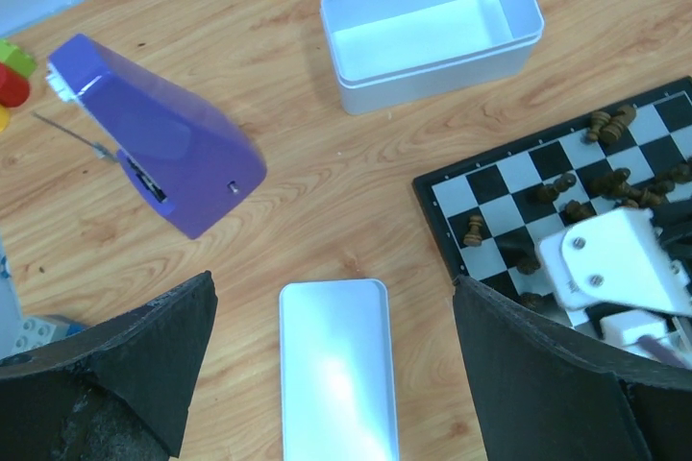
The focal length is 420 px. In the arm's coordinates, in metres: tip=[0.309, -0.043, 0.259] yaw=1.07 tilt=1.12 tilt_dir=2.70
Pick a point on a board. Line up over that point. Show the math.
Board: pixel (487, 186)
Where the gripper would land: (366, 312)
Gap right in the image: about 0.114 m
Gap up in the image: about 0.114 m
Image right, in the arm's axes = (cos(yaw), sin(yaw)) = (cos(1.07), sin(1.07)) = (0.480, 0.877)
Image up, in the arm's axes = (-sin(yaw), cos(yaw)) = (-0.877, 0.480)
Move = gap right * image right + gap up * image up = 0.114 * (0.480, 0.877) + 0.114 * (-0.877, 0.480) = (-0.045, 0.155) m
Target = tip + move = (0.309, -0.043) + (-0.045, 0.155) = (0.264, 0.112) m
Distance to move = sqrt((-0.045)^2 + 0.155^2) = 0.161 m
Lined up to begin with (within 0.02 m)? 0.161 >= 0.02, so no
